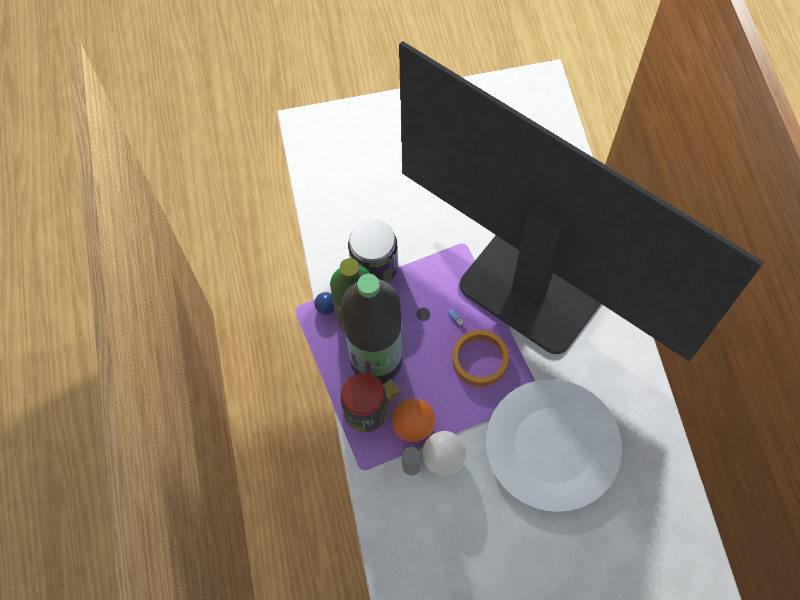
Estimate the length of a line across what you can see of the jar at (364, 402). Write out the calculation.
True size ≈ 7.0 cm
Edge pixels: (341, 402), (386, 402)
Apparent size = 386 − 341 = 45 px
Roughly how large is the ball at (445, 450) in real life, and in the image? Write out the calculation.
True size ≈ 6.8 cm
Edge pixels: (445, 431), (445, 475)
Apparent size = 475 − 431 = 44 px
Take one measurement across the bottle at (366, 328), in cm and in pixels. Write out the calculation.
True size ≈ 8.2 cm
Edge pixels: (345, 329), (400, 327)
Apparent size = √((400 − 345)² + (329 − 327)²) = 55 px
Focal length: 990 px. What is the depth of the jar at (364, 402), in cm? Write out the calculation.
Depth = focal length × true size / apparent size = 990 × 7.0 / 45 = 154.0 cm
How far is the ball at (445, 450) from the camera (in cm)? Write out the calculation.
Depth = focal length × true size / apparent size = 990 × 6.8 / 44 = 153.0 cm
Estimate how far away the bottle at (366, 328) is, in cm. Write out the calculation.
Depth = focal length × true size / apparent size = 990 × 8.2 / 55 = 147.6 cm
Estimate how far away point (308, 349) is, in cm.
261.2
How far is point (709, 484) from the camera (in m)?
2.069
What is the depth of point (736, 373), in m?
1.810
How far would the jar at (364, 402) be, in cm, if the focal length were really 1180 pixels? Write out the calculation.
Depth = focal length × true size / apparent size = 1180 × 7.0 / 45 = 183.6 cm
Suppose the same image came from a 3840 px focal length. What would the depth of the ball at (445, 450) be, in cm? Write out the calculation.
Depth = focal length × true size / apparent size = 3840 × 6.8 / 44 = 593.5 cm
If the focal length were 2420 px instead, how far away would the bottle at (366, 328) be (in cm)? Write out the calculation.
Depth = focal length × true size / apparent size = 2420 × 8.2 / 55 = 360.8 cm
